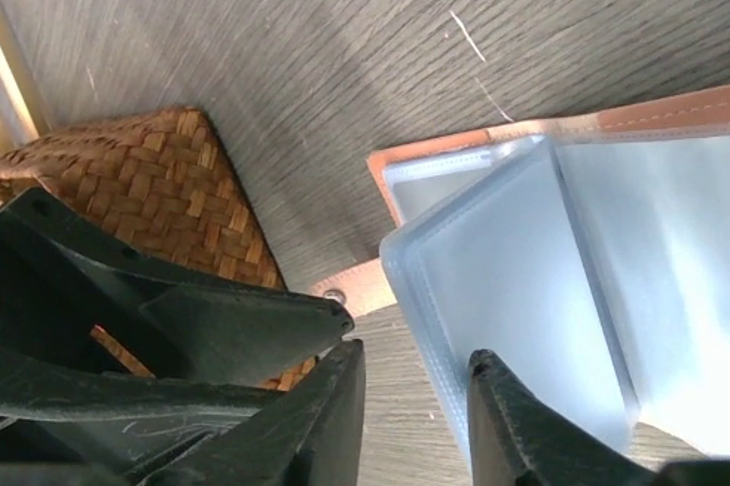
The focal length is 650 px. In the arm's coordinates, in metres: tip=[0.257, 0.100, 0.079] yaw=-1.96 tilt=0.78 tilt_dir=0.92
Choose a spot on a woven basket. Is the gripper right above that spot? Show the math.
Woven basket: pixel (139, 170)
Going straight down, the gripper lands at: (577, 231)
Error right in the image ≈ -0.196 m
Error up in the image ≈ -0.038 m (measured in the arm's xy plane; from this camera angle, the point appears above the landing spot)
Image right, in the arm's axes = (cos(yaw), sin(yaw)) = (cos(-1.96), sin(-1.96)) = (-0.379, -0.925)
Image up, in the arm's axes = (-sin(yaw), cos(yaw)) = (0.925, -0.379)
Move = error right * image right + error up * image up = -0.196 * (-0.379, -0.925) + (-0.038) * (0.925, -0.379) = (0.039, 0.196) m
Target = tip + move = (0.257, 0.100) + (0.039, 0.196) = (0.296, 0.296) m
Length of the move = sqrt(0.039^2 + 0.196^2) = 0.200 m
Lined up (within 0.02 m)? 0.200 >= 0.02, so no
